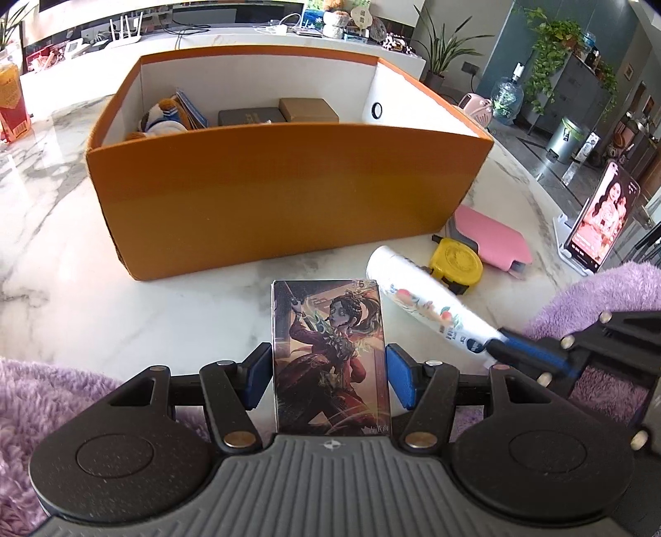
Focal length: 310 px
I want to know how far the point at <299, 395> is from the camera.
It's roughly 13.5 centimeters from the lens.
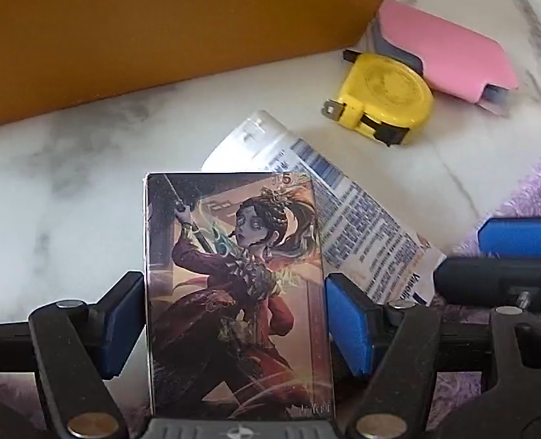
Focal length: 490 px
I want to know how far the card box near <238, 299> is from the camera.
It's roughly 14.6 centimeters from the lens.
